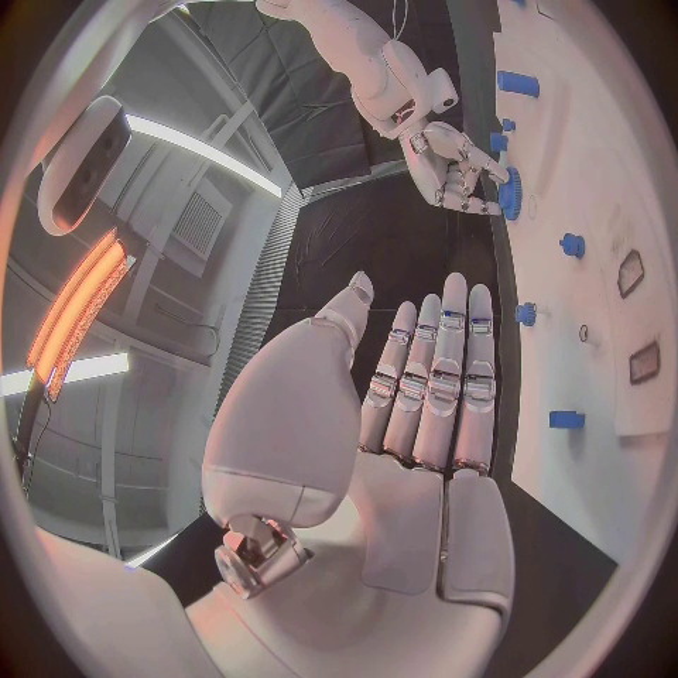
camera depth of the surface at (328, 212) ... 1.161 m.
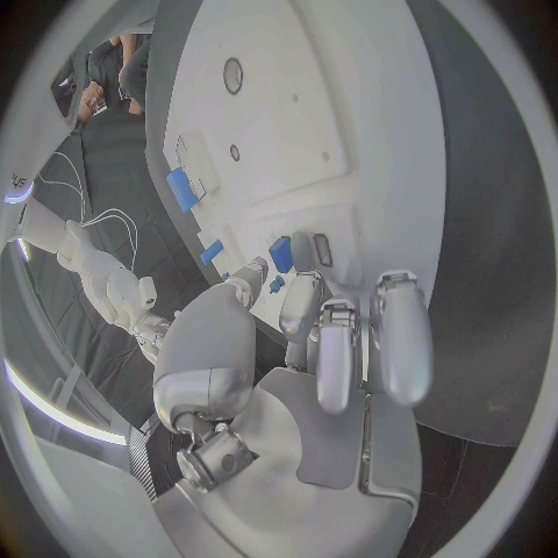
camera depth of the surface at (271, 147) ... 0.090 m.
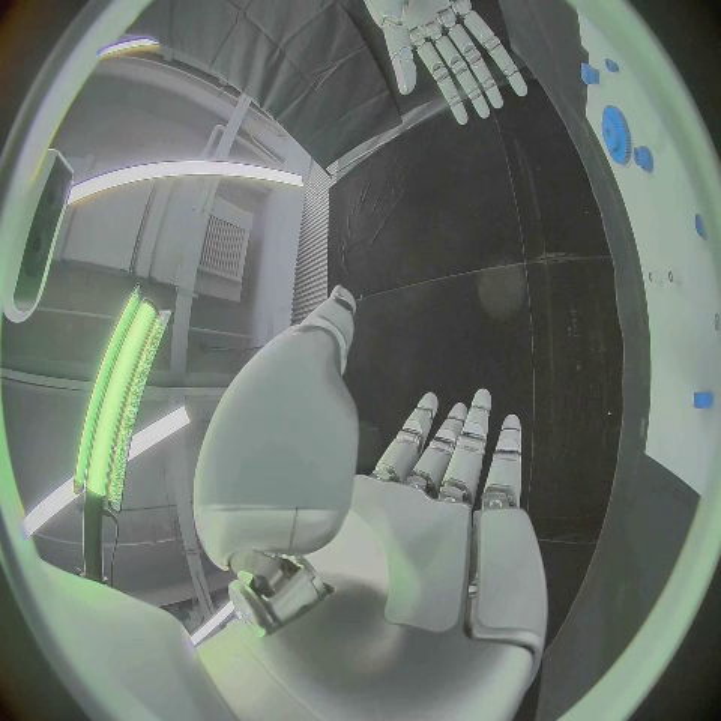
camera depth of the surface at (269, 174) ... 1.179 m.
